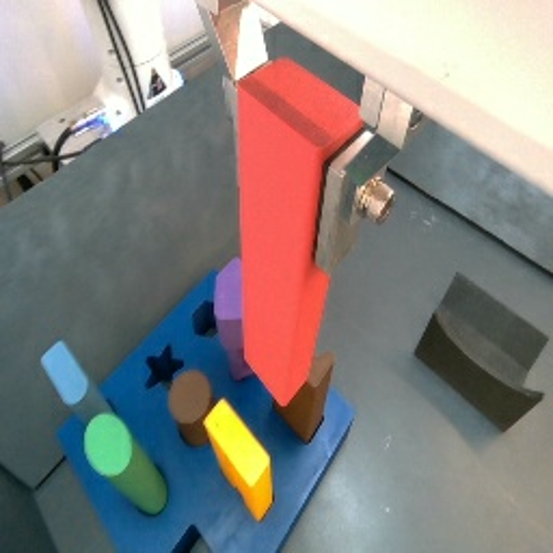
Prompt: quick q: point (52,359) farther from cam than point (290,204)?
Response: Yep.

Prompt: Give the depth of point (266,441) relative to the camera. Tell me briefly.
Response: Its depth is about 35.0cm.

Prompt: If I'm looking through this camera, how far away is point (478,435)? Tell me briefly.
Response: It's about 39.7cm away.

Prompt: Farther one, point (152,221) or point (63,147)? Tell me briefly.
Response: point (63,147)

